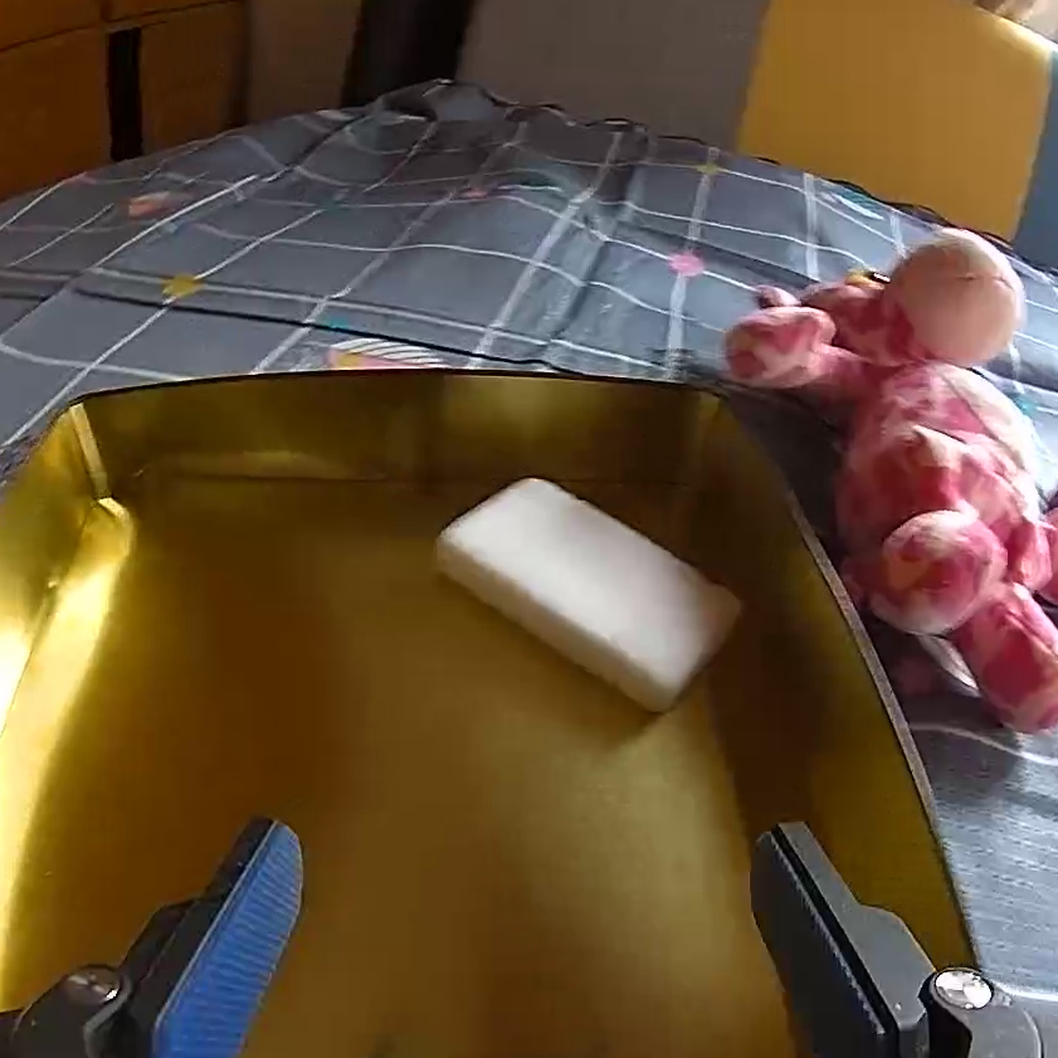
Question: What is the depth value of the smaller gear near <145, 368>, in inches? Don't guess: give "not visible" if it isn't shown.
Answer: not visible

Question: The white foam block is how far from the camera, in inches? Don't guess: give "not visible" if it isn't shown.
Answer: 10.0

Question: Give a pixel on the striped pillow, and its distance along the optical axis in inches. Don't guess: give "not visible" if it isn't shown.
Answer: not visible

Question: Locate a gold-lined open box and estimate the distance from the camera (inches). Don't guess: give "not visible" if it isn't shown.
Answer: <405, 853>, 8.3 in

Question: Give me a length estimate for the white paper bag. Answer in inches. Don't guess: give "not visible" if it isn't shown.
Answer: not visible

